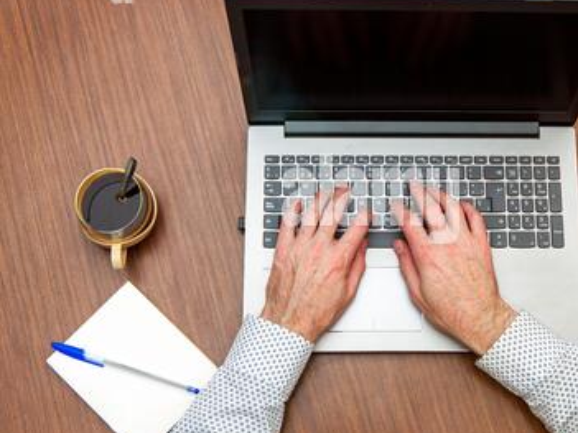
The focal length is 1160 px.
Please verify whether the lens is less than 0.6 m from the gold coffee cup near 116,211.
No
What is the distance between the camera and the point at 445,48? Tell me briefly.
From the lens, the point at 445,48 is about 1.22 m away.
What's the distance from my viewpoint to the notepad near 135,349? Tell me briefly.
The notepad near 135,349 has a depth from the camera of 1.30 m.
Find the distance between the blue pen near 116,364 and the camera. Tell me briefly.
The blue pen near 116,364 lies at roughly 1.29 m from the camera.
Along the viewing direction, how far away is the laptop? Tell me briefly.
In this image, the depth of the laptop is roughly 1.33 m.
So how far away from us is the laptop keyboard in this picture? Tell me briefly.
From the viewpoint of this photo, the laptop keyboard is 1.34 m away.
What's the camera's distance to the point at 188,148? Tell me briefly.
In this image, the depth of the point at 188,148 is roughly 1.36 m.
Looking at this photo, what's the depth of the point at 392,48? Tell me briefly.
Relative to the camera, the point at 392,48 sits at a depth of 1.22 m.
